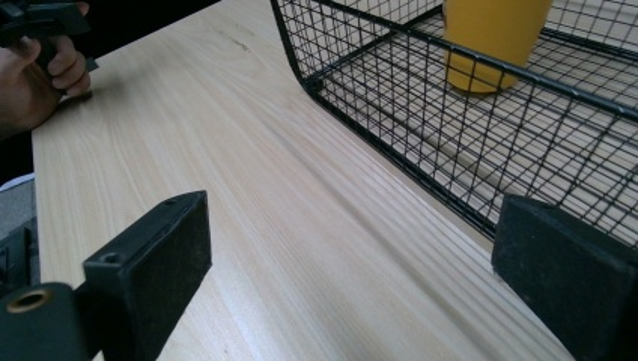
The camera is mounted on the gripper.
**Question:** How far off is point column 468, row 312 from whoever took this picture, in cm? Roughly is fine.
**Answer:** 17

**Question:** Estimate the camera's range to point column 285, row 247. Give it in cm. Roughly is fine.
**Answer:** 21

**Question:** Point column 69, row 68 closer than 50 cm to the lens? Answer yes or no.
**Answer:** yes

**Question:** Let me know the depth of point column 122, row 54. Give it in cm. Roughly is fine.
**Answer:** 48

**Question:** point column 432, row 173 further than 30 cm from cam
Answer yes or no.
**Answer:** no

